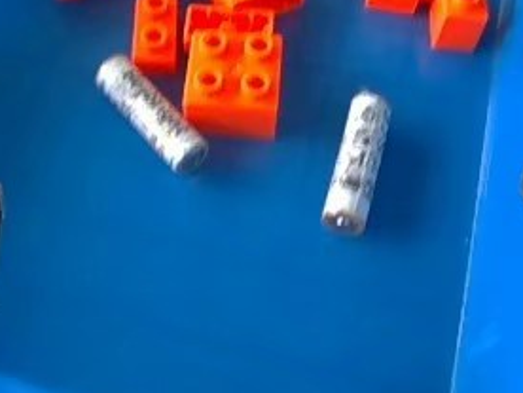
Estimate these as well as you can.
Check whether the orange brick seen at (234,69) measures more than 0.07 m from side to side. Return JSON. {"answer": false}
distance from the orange brick seen at (234,69) to the battery seen at (175,141) (metres)? Return JSON. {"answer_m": 0.031}
